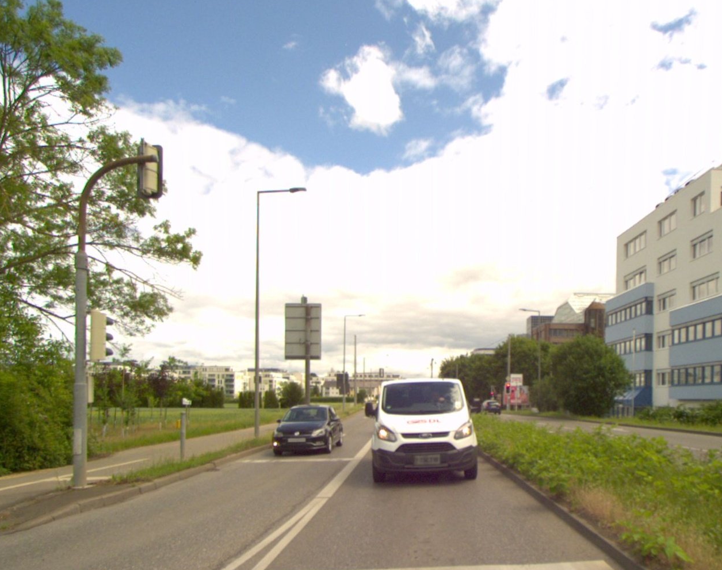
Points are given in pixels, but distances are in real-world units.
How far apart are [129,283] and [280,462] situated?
972cm

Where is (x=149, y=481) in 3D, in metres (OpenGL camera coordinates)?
(-3.98, -3.75, -9.98)

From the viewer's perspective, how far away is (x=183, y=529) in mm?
6818

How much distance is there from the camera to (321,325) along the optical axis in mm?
33333

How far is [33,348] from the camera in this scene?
691 inches

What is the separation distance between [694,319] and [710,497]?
43.3m

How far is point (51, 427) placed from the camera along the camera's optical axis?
15.0 metres

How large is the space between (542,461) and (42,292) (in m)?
17.4

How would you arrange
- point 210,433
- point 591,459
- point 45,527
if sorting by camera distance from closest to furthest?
point 45,527, point 591,459, point 210,433

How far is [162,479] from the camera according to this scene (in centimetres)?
1009

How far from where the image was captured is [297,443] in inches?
567

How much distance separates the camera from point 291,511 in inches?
302

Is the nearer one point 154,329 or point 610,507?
point 610,507

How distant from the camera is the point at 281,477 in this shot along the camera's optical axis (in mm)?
11188

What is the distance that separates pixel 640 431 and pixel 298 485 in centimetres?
1822

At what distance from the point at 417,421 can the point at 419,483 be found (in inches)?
50.3

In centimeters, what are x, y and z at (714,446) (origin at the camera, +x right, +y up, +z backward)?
(1116, -491, -1458)

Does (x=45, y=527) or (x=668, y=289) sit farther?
(x=668, y=289)

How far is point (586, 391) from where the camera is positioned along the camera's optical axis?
3412 centimetres

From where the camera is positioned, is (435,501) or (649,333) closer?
(435,501)

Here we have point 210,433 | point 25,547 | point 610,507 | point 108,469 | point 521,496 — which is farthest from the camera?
point 210,433

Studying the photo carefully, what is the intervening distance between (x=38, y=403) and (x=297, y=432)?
7736 millimetres

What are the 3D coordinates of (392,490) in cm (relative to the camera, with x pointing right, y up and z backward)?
(59, -374, -908)
